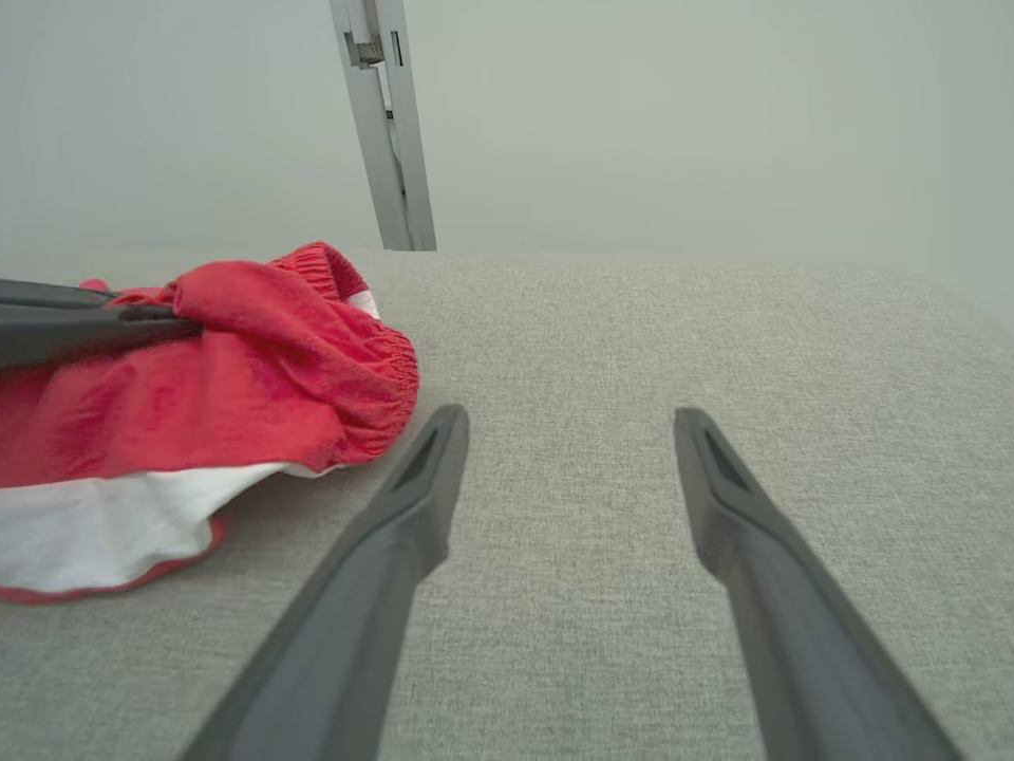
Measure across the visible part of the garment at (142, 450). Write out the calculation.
Actual size ~ 7.9 cm
Edges: (102, 357), (190, 560)
Size in the image = sqrt((190 - 102)**2 + (560 - 357)**2) = 221 px
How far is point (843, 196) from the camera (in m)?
0.683
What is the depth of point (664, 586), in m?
0.181
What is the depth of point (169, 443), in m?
0.171
